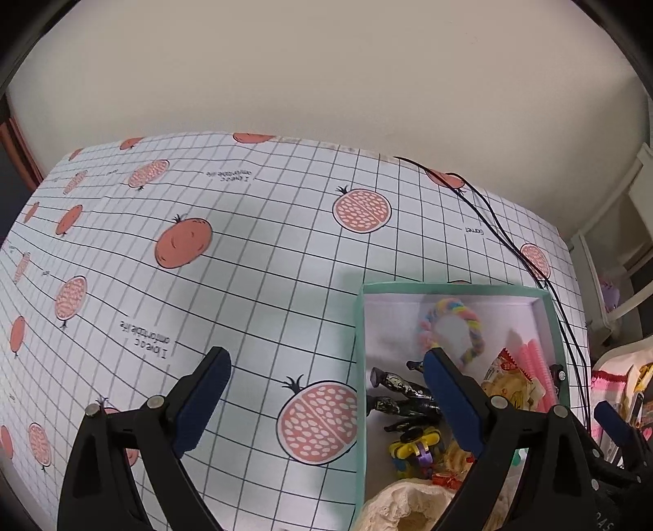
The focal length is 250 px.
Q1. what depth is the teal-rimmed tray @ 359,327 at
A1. 179 mm

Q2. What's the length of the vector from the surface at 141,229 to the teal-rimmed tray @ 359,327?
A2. 268 mm

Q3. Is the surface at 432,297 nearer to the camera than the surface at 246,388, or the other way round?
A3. the surface at 246,388

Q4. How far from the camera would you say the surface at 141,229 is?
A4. 237 mm

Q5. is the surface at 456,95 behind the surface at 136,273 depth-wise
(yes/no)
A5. yes

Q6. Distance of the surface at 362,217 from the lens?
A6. 260 mm

